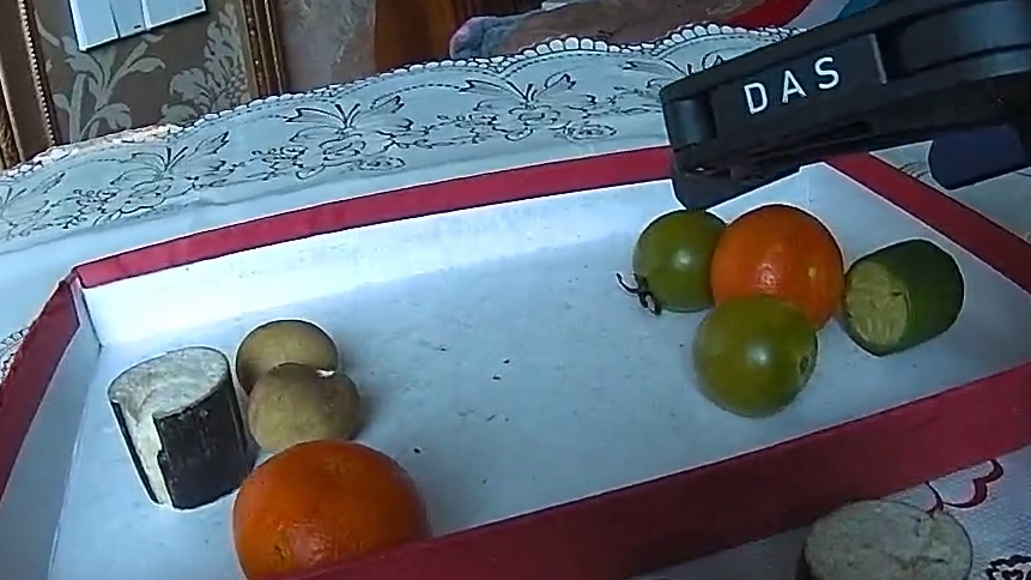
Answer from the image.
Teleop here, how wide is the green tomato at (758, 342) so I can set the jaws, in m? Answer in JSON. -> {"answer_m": 0.033}
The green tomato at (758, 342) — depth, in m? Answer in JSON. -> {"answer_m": 0.233}
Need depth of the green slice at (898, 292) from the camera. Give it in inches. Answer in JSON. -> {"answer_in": 10.1}
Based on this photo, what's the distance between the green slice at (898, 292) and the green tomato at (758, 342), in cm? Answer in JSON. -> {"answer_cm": 5.7}
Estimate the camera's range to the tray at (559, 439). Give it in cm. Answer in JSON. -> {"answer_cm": 24.5}
